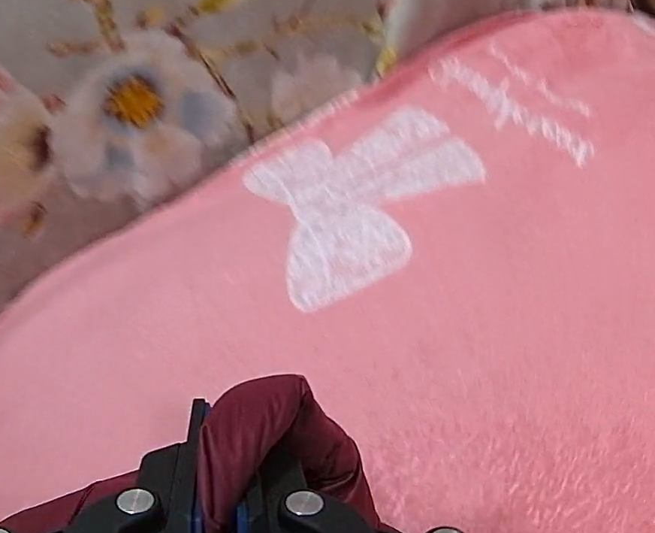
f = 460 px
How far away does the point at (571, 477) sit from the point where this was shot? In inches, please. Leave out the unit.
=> 7.5
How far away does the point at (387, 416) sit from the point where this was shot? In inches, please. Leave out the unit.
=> 10.3
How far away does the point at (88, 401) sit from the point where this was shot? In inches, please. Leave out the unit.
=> 14.2
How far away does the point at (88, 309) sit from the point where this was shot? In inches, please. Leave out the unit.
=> 17.6
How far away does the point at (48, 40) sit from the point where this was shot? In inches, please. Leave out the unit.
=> 14.7
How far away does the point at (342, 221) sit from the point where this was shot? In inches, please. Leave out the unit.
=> 16.2
